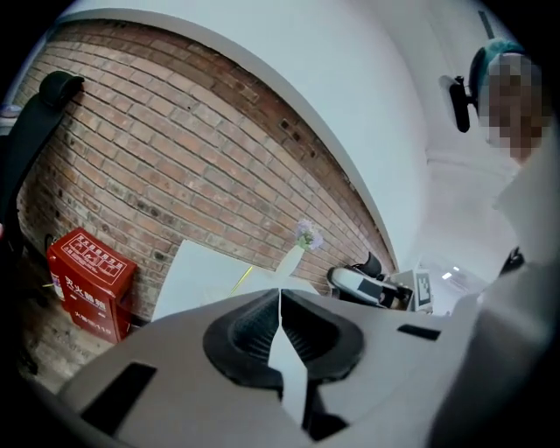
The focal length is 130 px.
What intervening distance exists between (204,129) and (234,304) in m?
0.58

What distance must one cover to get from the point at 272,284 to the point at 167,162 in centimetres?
68.0

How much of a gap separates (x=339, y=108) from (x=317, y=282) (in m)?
1.11

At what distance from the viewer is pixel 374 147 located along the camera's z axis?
591mm

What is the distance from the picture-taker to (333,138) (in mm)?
488

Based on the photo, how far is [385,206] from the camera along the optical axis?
2.732 feet

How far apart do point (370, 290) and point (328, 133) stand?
0.58 m

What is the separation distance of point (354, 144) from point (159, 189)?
85.4cm

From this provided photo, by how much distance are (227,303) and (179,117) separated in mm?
616

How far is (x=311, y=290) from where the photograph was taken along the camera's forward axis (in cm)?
79.8

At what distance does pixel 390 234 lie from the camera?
1067 millimetres

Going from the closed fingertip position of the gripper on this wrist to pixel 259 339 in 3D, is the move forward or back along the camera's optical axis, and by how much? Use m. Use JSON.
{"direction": "back", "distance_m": 0.034}

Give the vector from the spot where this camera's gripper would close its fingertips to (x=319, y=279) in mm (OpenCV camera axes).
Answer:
(309, 391, 880)

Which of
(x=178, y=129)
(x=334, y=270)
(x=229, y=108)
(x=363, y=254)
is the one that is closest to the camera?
(x=334, y=270)

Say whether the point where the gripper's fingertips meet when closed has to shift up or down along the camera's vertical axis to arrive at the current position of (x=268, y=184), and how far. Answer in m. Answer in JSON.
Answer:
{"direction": "up", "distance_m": 0.231}

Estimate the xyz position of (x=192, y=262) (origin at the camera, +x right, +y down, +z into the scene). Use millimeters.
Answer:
(-306, 133, 406)

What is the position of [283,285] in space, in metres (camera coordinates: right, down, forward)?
(0.015, 0.322, 0.654)

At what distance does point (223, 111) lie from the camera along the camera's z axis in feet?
1.29

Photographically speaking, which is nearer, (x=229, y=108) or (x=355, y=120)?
(x=229, y=108)

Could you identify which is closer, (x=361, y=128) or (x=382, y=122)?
(x=361, y=128)

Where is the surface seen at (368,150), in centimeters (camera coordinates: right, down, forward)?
(47.5, -39.3, 57.8)

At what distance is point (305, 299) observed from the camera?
0.277 feet

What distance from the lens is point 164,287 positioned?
0.805 feet

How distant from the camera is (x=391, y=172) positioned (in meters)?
0.75

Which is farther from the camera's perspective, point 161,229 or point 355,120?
point 355,120

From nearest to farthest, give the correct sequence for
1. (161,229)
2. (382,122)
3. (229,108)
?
(229,108)
(161,229)
(382,122)

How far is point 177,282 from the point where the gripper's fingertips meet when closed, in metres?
0.36
